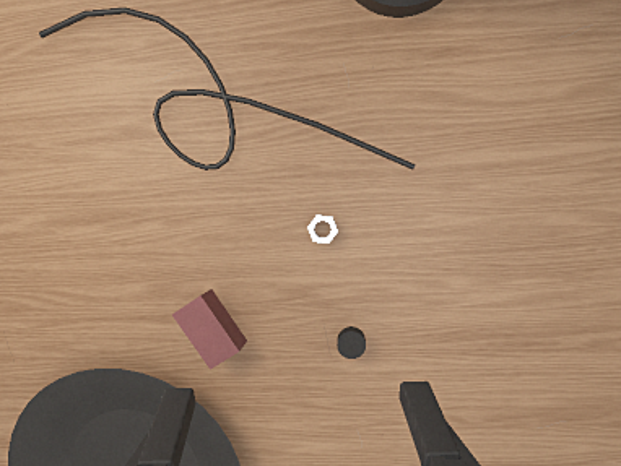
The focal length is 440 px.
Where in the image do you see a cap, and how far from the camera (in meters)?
(351, 343), 0.323 meters

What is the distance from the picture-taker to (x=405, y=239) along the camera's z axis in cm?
33.0

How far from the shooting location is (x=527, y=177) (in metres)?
0.321

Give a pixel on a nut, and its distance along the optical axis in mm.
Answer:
(312, 229), 325 mm

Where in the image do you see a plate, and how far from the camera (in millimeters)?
(93,448), 357 millimeters

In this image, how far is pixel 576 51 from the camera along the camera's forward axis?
315 millimetres

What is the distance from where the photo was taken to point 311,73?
0.330 m

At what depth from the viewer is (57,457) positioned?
35.6cm

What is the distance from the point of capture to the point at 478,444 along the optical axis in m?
0.333

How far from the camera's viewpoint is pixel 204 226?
34.2 centimetres

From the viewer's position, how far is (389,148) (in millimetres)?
328

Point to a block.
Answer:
(210,328)
